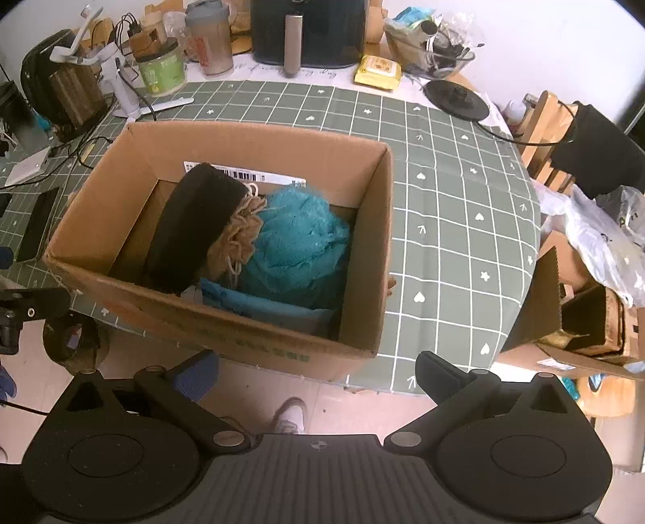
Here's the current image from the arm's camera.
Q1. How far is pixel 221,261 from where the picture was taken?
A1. Approximately 27.0 cm

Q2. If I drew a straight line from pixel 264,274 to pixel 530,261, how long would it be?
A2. Approximately 38.8 cm

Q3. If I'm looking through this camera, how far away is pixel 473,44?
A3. Approximately 47.1 cm

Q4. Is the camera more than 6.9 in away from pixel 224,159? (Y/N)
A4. Y

